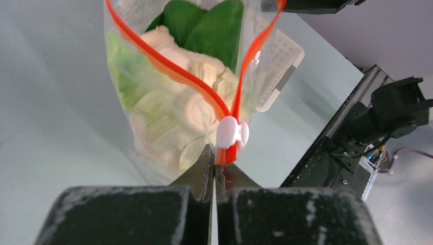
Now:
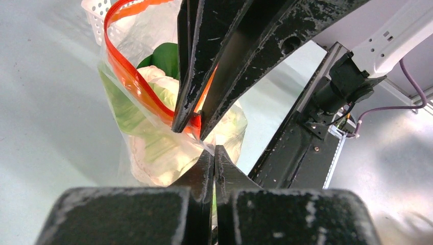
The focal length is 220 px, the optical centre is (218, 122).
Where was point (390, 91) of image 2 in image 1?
[432, 126]
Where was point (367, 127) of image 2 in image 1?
[404, 165]
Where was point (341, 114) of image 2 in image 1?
[373, 145]
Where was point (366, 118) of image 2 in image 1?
[403, 153]
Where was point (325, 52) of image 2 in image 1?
[362, 74]
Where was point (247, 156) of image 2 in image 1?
[271, 179]
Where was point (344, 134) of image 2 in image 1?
[377, 168]
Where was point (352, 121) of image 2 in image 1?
[386, 155]
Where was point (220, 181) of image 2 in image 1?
on the gripper
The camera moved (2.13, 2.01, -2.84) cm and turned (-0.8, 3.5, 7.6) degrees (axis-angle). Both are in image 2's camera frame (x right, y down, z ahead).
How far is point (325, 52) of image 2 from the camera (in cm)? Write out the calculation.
In image 1: (362, 74)
Lens distortion: small
With the camera's turn undone = (362, 74) rotated by (0.8, -3.5, -7.6) degrees = (337, 55)
Shift in x = 337 - 325 = 12 px
Pixels from centre = 337 - 218 = 119 px
Depth = (focal length * move right - pixels from centre * move ahead) / shift = (220 * 2.13 - 119 * (-2.84)) / 12 = (468.6 - (-337.96)) / 12 = 806.56 / 12 = 67.2 cm
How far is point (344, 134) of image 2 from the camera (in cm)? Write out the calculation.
In image 1: (377, 168)
Lens distortion: small
With the camera's turn undone = (377, 168) rotated by (0.8, -3.5, -7.6) degrees = (361, 143)
Shift in x = 361 - 344 = 17 px
Pixels from centre = 361 - 218 = 143 px
Depth = (focal length * move right - pixels from centre * move ahead) / shift = (220 * 2.13 - 143 * (-2.84)) / 17 = (468.6 - (-406.12)) / 17 = 874.72 / 17 = 51.5 cm
